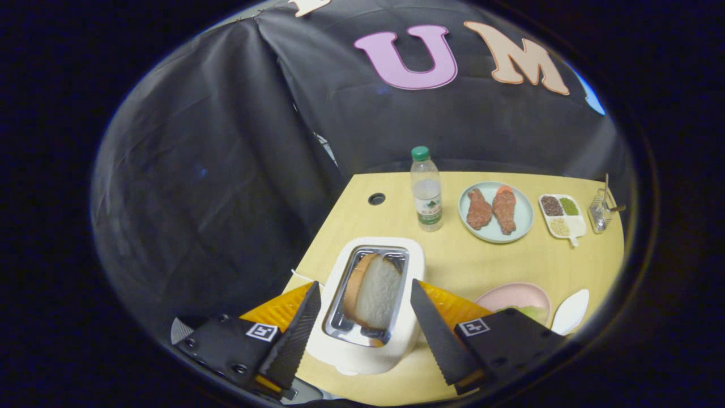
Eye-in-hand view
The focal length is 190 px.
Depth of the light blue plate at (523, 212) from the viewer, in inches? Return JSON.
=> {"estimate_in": 14.1}
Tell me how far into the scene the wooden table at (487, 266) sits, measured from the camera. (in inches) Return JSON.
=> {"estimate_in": 12.6}
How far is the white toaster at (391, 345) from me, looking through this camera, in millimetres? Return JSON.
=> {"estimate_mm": 139}
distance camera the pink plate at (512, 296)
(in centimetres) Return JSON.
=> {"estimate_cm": 23.3}
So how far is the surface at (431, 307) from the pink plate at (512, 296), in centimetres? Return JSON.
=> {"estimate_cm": 29.7}
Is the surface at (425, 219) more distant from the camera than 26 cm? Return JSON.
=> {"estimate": true}
